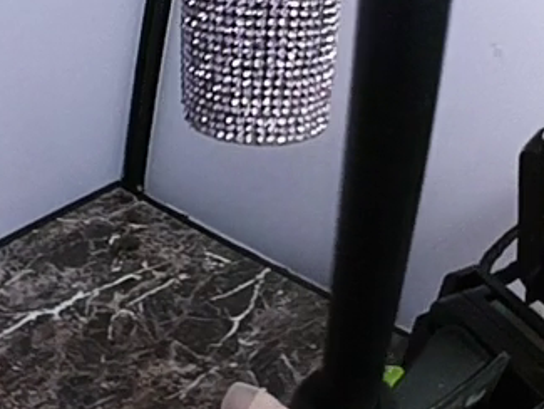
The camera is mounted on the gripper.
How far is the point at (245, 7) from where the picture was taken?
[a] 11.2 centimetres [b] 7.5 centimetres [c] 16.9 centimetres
[a]
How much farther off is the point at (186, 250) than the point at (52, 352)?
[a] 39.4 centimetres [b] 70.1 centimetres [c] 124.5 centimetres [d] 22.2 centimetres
[d]
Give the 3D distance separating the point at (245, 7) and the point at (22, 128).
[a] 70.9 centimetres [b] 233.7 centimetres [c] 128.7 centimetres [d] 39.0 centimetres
[a]
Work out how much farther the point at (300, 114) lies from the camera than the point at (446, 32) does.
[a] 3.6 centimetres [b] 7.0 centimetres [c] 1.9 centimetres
[b]
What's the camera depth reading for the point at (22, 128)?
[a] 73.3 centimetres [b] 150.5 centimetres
[a]
